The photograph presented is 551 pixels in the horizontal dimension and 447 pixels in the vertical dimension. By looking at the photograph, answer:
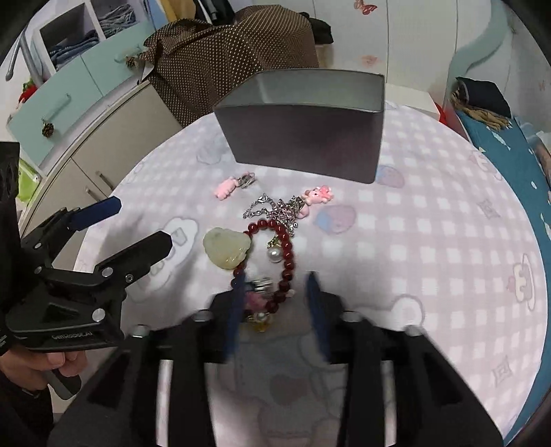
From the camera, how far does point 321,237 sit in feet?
0.493

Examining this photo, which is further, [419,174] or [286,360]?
[419,174]

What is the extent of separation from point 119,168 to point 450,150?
903 millimetres

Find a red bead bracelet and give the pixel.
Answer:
(287,248)

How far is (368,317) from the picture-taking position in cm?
11.3

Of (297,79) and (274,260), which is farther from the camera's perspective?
(297,79)

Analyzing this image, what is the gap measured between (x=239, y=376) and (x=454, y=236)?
0.185 meters

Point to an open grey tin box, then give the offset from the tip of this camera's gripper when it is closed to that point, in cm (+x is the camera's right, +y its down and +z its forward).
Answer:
[303,137], offset (2.1, -10.4, 2.6)

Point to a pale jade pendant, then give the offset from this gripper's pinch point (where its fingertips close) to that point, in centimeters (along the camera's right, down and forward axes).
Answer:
(227, 249), offset (-3.7, -1.8, 2.8)

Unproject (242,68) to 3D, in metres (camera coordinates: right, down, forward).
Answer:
(-0.092, -0.448, 0.487)

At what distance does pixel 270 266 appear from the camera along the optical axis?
0.146 meters

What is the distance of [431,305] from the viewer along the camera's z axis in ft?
0.340

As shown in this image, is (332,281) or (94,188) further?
(94,188)

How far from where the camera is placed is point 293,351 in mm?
112

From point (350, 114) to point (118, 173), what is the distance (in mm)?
811

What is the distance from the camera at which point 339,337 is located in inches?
2.57

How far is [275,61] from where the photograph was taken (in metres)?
0.535

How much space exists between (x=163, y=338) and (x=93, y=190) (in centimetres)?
78.5

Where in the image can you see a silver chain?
(271, 209)

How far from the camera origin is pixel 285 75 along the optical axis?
0.193 metres

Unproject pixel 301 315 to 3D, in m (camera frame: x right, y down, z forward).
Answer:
(0.016, 0.057, 0.123)
